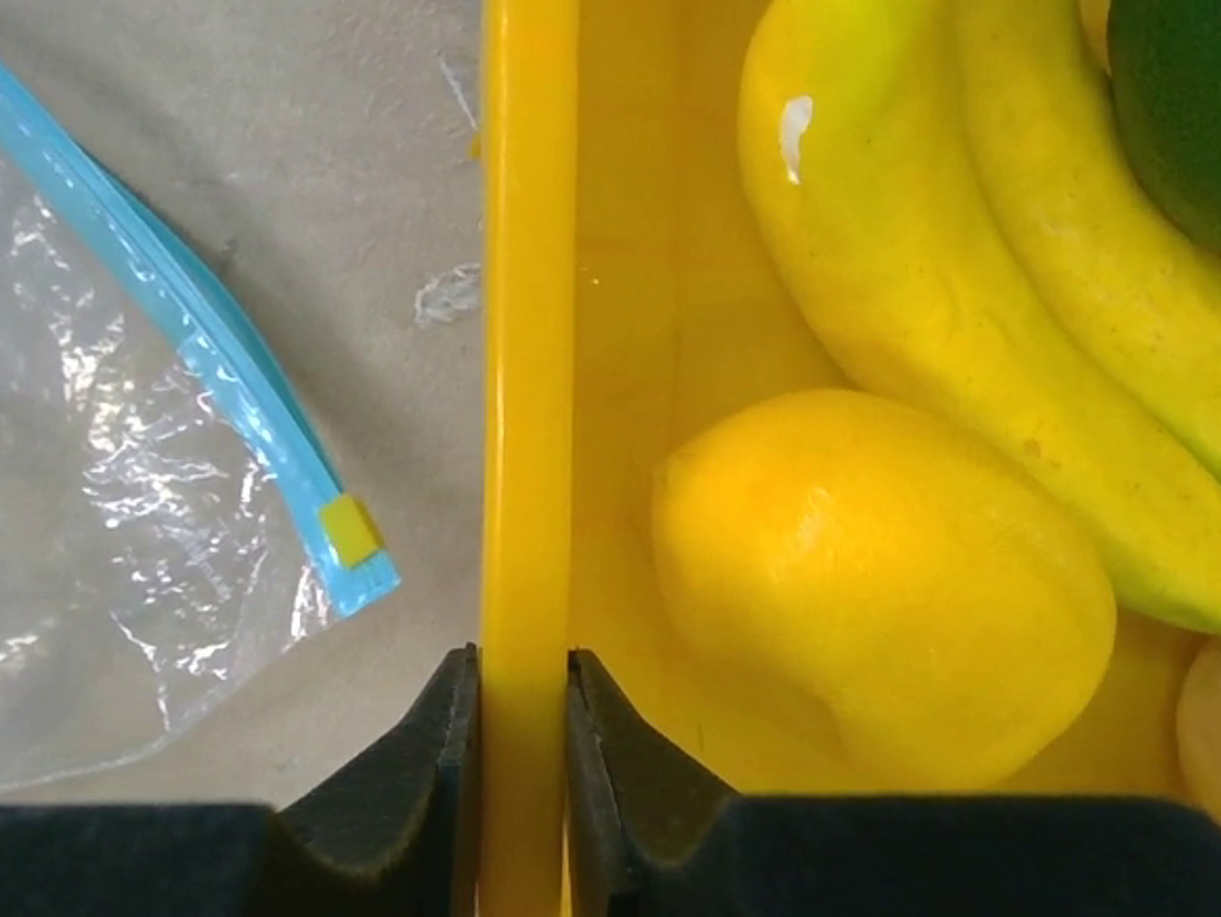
Someone behind the camera has a finger on the zipper @ (168, 282). Should I tell them to slide it right or left to reach the lemon @ (880, 571)?
=> right
With x increasing toward the image's left edge, which of the zipper @ (168, 282) or the lemon @ (880, 571) has the smaller x?
=> the lemon
Reading the picture upward from its lower edge, which comes last, the lemon @ (880, 571) or the zipper @ (168, 282)?
=> the zipper
